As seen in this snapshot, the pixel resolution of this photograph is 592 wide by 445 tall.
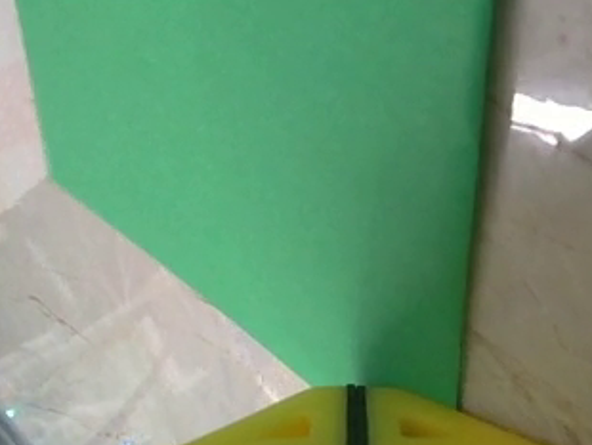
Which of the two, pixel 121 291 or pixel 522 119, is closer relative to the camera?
pixel 522 119

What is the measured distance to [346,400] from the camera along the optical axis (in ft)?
0.283

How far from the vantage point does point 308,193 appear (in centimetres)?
8.7

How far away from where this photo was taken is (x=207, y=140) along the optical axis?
0.328 feet

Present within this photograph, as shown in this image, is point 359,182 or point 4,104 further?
point 4,104

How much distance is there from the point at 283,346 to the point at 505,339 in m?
0.042

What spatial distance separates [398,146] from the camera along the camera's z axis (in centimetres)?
7.1

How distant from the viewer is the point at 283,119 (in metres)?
0.084

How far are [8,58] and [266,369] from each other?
7.7 cm

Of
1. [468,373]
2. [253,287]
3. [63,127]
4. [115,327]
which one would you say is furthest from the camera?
[115,327]

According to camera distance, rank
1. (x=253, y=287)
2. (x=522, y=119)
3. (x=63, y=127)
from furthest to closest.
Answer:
(x=63, y=127) > (x=253, y=287) > (x=522, y=119)

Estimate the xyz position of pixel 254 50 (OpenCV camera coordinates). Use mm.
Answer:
(-5, -19, 83)

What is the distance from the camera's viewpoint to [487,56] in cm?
6.0

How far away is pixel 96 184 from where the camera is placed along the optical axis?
135mm

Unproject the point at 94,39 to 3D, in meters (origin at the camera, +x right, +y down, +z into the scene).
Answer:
(-0.030, -0.027, 0.111)

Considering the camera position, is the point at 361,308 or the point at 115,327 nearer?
the point at 361,308

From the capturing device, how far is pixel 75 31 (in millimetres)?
115

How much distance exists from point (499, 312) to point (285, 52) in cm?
3.4

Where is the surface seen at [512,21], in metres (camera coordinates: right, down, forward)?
(0.017, -0.016, 0.056)

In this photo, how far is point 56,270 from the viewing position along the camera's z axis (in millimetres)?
177

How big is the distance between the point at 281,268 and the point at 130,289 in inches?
2.17
